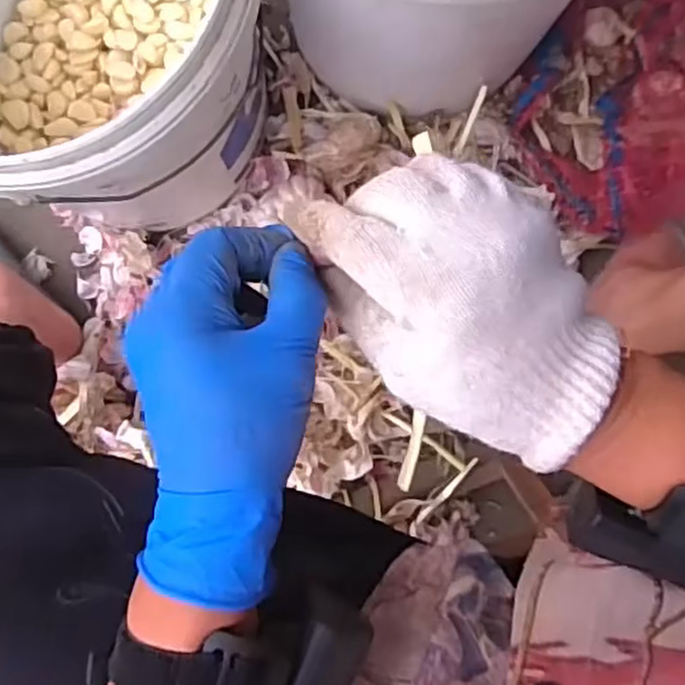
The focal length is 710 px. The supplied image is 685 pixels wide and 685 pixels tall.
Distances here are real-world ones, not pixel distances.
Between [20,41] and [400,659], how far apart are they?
0.628m

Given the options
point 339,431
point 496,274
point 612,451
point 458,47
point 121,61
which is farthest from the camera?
point 339,431

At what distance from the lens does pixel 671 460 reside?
11.58 inches

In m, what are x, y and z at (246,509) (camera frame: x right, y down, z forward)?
(-0.038, 0.063, 0.280)

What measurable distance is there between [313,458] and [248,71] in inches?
14.49

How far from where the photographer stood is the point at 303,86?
2.440 ft

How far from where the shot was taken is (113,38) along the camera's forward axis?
641 millimetres

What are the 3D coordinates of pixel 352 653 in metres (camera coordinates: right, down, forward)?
(0.002, 0.130, 0.322)

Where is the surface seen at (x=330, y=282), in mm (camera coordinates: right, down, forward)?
(-6, -28, 319)

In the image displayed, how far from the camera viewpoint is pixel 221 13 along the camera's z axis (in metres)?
0.415

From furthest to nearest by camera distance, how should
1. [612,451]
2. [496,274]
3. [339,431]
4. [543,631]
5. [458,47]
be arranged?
1. [339,431]
2. [458,47]
3. [543,631]
4. [612,451]
5. [496,274]

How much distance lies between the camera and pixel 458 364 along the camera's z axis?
282 mm

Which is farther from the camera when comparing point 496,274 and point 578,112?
point 578,112

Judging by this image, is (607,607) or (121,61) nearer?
(607,607)

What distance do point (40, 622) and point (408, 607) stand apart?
0.581 feet

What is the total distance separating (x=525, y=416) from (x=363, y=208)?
10.5cm

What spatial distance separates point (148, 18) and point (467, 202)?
496 millimetres

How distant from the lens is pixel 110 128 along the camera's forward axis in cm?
40.8

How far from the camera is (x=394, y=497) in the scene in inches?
28.45

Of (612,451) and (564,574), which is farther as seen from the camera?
(564,574)

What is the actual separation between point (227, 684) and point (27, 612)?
0.335 feet

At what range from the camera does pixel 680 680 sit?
0.310 metres

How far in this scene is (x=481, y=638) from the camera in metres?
0.341
